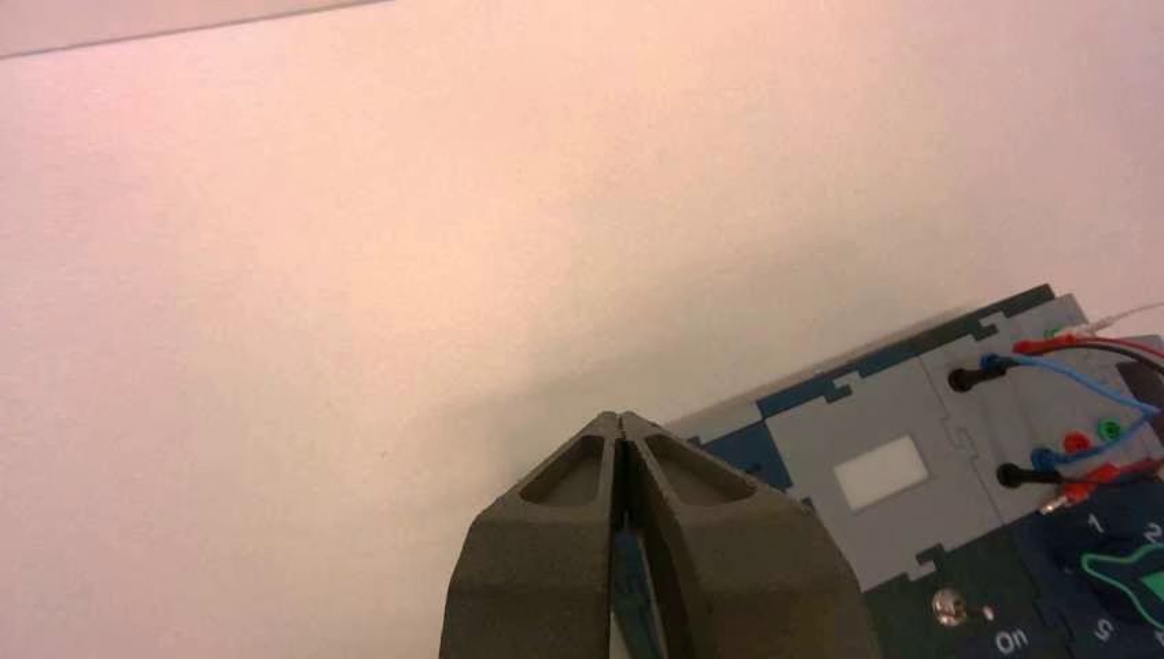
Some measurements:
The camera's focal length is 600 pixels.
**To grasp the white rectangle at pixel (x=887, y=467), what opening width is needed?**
0.025 meters

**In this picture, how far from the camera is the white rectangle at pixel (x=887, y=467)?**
0.323 meters

